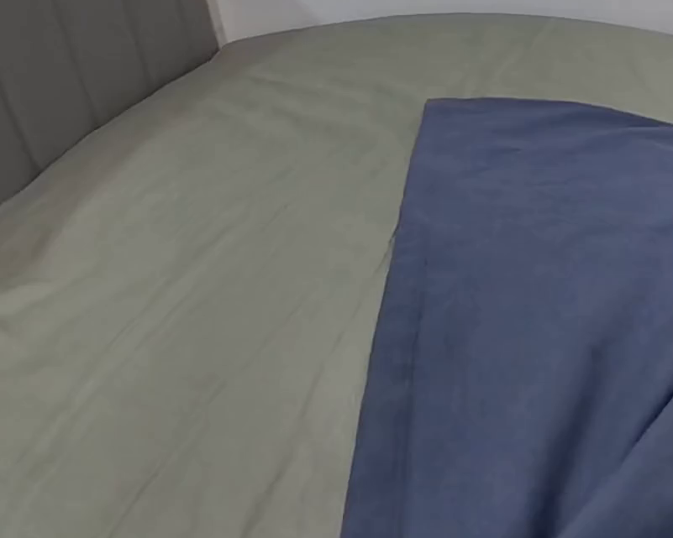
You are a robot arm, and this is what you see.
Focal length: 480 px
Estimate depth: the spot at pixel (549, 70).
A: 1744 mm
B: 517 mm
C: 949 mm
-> B
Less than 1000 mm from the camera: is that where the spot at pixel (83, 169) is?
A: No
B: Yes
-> B
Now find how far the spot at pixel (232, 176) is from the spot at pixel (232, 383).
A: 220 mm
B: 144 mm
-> A
